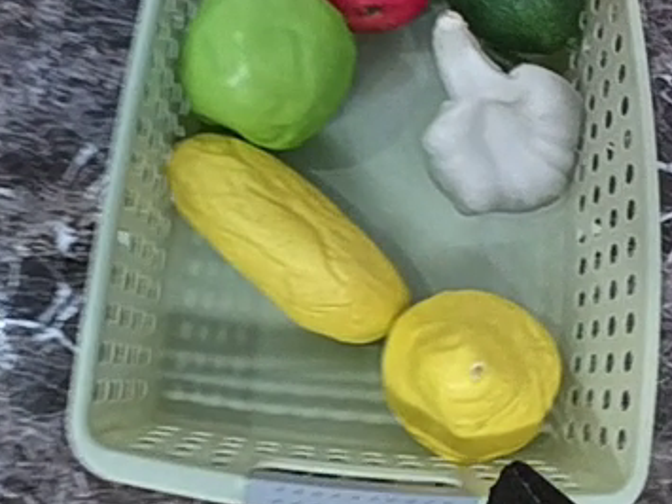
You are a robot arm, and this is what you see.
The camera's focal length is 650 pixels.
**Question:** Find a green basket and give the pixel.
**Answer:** (122, 345)

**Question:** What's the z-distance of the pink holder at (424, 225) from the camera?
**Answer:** The camera can't see the pink holder from here.

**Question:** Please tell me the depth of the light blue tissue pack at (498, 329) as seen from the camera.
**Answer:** I don't see any light blue tissue pack in this image.

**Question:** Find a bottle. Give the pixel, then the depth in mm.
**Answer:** This image doesn't seem to have a bottle in it.

